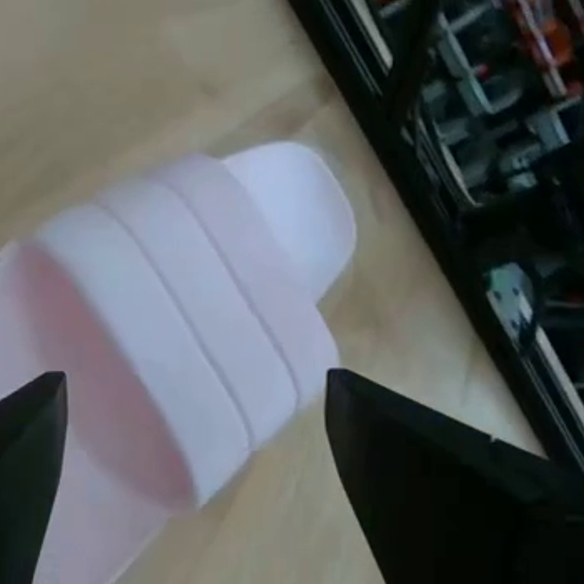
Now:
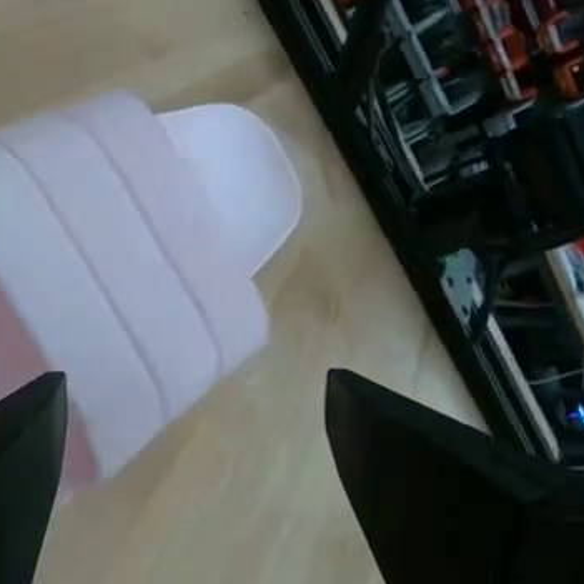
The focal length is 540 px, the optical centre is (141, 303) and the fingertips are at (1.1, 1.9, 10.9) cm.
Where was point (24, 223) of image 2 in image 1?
[130, 281]
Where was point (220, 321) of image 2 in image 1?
[294, 353]
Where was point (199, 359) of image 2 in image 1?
[279, 392]
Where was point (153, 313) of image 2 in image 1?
[239, 354]
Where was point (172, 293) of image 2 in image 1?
[254, 335]
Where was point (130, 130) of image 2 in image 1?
[212, 187]
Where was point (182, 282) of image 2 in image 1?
[262, 324]
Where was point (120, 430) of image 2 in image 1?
[214, 459]
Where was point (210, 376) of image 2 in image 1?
[291, 406]
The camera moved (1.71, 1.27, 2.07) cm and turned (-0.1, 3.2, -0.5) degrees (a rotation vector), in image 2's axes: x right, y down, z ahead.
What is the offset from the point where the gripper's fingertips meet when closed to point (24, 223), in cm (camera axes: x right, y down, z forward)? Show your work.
In image 1: (130, 281)
Lens distortion: small
Corrected for the turn = (130, 281) rotated by (0.1, -3.2, 0.5) degrees = (100, 280)
Disparity in x = 100 - 24 = 76 px
Pixels from centre = 100 - 141 = -41 px
Depth = (focal length · move right - pixels from centre · move ahead) / disparity = (540 · 1.71 - (-41) · 2.07) / 76 = (923.4 - (-84.87)) / 76 = 1008.27 / 76 = 13.3 cm
Right of the camera = (x - centre x) · depth / focal length = (24 - 141) · 13.3 / 540 = -2.9 cm
Down from the camera = (y - centre y) · depth / focal length = (223 - 303) · 13.3 / 540 = -2.0 cm
Offset = (right, down, depth) - fingertips = (-2.9, -2.0, 13.3) - (1.1, 1.9, 10.9) = (-4.0, -3.9, 2.4) cm
Between the fingers? no
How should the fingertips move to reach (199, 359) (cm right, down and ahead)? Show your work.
In image 1: (279, 392)
Lens distortion: small
Corrected for the turn = (279, 392) rotated by (0.1, -3.2, 0.5) degrees = (246, 391)
Disparity in x = 246 - 199 = 47 px
Pixels from centre = 246 - 141 = 105 px
Depth = (focal length · move right - pixels from centre · move ahead) / disparity = (540 · 1.71 - 105 · 2.07) / 47 = (923.4 - 217.35) / 47 = 706.05 / 47 = 15.0 cm
Right of the camera = (x - centre x) · depth / focal length = (199 - 141) · 15.0 / 540 = 1.6 cm
Down from the camera = (y - centre y) · depth / focal length = (359 - 303) · 15.0 / 540 = 1.6 cm
Offset = (right, down, depth) - fingertips = (1.6, 1.6, 15.0) - (1.1, 1.9, 10.9) = (0.5, -0.3, 4.1) cm
Between the fingers? no
